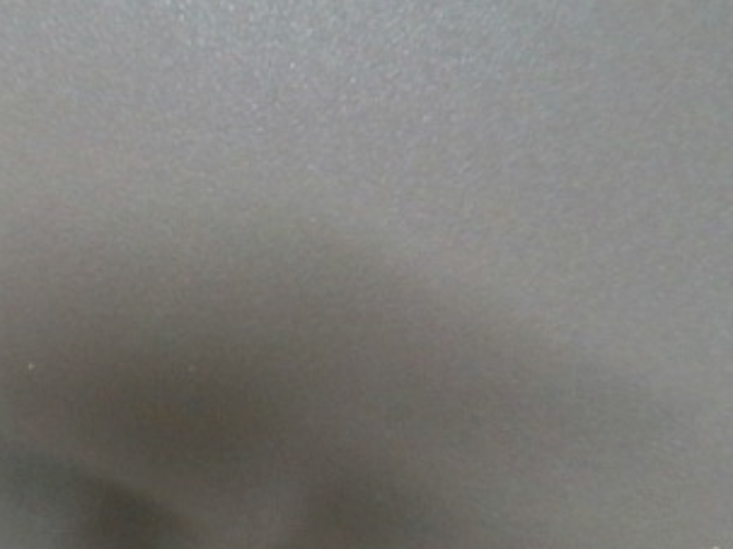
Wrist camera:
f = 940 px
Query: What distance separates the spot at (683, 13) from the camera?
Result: Approx. 147 millimeters
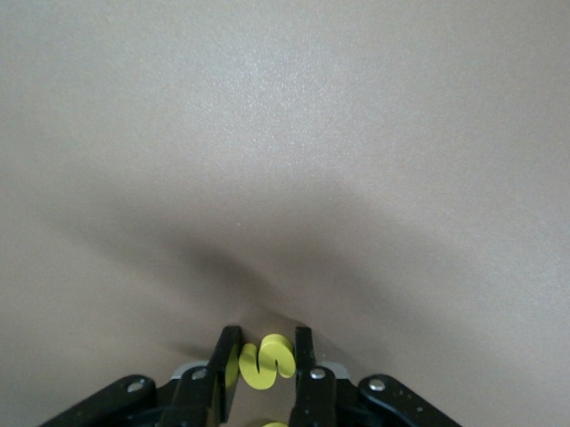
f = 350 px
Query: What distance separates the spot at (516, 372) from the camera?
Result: Approx. 159 millimeters
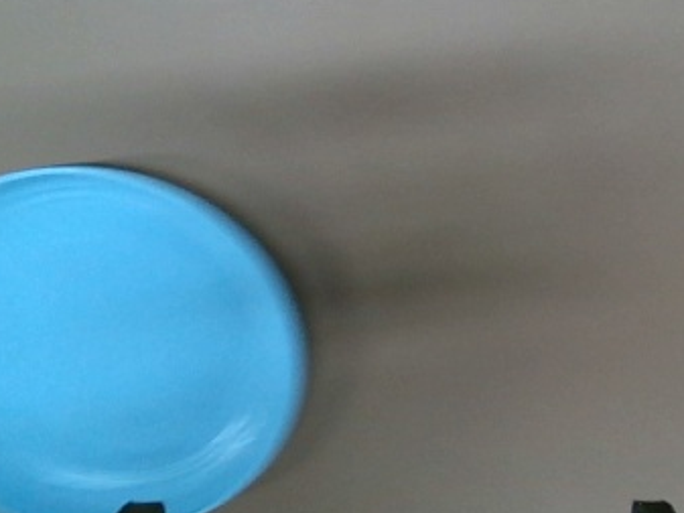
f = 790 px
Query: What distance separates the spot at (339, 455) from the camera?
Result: Approx. 451 millimeters
